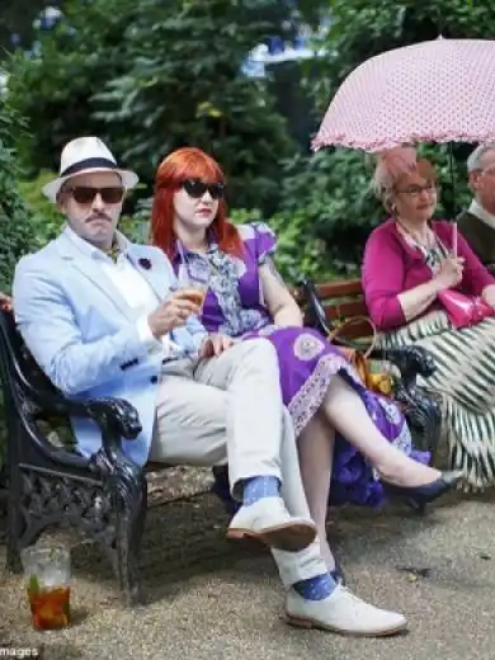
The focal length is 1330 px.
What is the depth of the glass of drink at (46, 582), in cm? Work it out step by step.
Edges: (45, 545), (52, 630)
True size ≈ 25.2 cm
Apparent size = sqrt((52 - 45)^2 + (630 - 545)^2) = 85 px
Distance from the camera = focal length * true size / apparent size = 1330 * 25.2 / 85 = 394.3 cm
